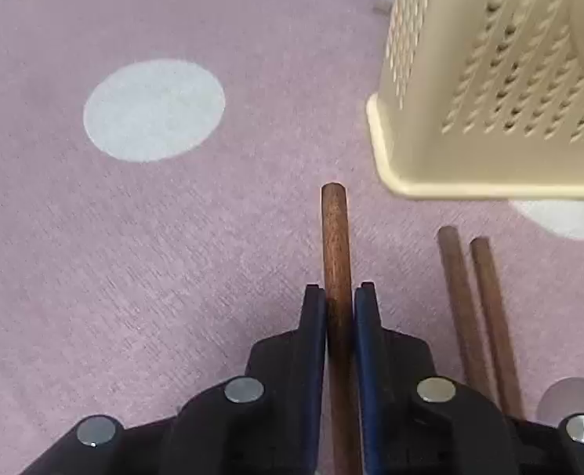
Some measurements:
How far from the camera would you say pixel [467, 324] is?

0.155m

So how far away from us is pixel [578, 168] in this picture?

0.179m

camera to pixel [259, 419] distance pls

0.077m

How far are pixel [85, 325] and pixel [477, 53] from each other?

0.156m

